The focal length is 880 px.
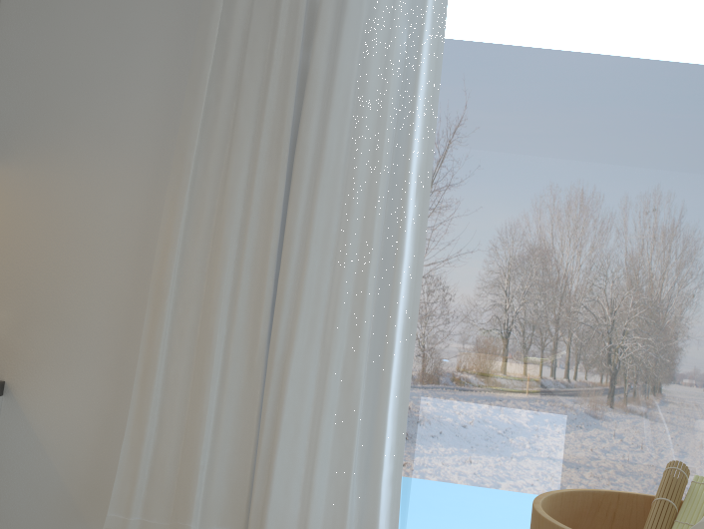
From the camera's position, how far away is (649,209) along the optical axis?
8.36 ft

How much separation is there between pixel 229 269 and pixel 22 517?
0.92 meters

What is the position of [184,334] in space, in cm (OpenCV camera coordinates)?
(-46, 19, 248)

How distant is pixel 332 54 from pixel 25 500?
153 cm

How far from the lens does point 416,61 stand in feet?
8.05

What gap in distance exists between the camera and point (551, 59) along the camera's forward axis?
2581 millimetres

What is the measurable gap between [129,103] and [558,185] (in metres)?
1.29

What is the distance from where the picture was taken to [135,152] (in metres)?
2.58

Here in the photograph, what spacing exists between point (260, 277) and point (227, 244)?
13 centimetres

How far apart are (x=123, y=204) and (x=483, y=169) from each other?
106 centimetres

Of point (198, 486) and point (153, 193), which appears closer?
point (198, 486)

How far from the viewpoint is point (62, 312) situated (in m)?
2.59

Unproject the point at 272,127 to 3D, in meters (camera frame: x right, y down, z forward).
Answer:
(-0.22, -0.39, 2.48)

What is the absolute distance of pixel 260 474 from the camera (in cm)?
240

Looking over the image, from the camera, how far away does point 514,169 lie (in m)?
2.58

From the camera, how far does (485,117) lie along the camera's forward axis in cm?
259

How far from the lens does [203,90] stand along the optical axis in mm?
2491

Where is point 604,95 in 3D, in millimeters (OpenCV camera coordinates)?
(749, -500, 2566)

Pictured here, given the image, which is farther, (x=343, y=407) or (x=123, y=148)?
(x=123, y=148)

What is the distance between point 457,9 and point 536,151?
492mm
